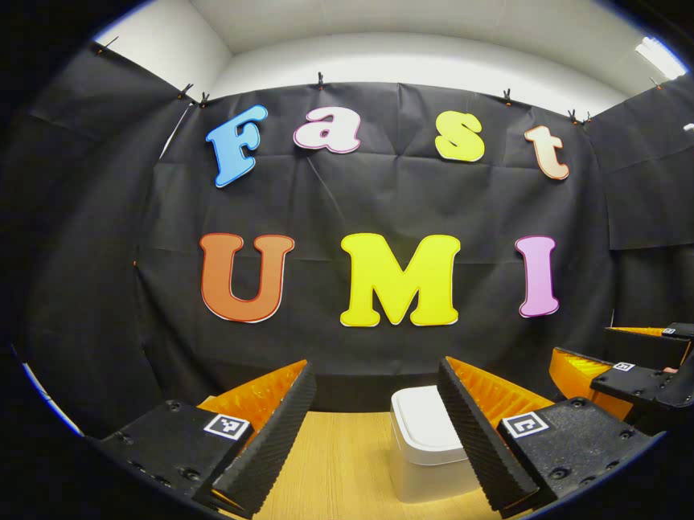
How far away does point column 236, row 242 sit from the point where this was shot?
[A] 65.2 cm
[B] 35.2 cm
[A] 65.2 cm

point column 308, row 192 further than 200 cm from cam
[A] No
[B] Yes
[A] No

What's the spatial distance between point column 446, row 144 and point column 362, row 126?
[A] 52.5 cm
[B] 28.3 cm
[B] 28.3 cm

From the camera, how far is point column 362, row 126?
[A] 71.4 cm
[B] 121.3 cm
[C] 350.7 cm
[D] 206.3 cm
[A] 71.4 cm

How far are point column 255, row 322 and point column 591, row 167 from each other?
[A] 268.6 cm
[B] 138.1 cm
[B] 138.1 cm

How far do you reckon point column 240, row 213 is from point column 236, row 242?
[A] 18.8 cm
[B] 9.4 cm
[B] 9.4 cm

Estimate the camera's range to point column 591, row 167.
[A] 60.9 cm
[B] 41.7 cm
[A] 60.9 cm

